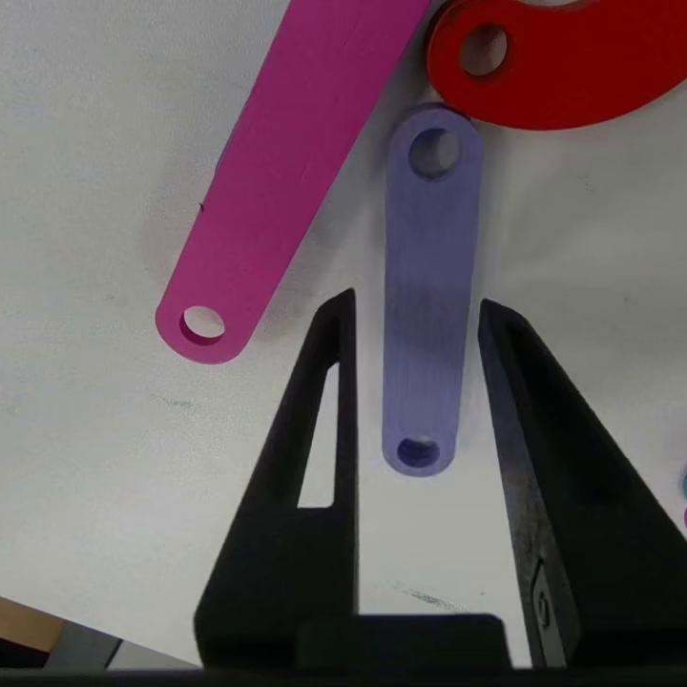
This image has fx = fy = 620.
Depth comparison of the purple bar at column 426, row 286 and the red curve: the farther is the purple bar.
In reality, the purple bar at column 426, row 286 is 0.7 inches wide.
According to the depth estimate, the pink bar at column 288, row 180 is 4.4 inches from the camera.
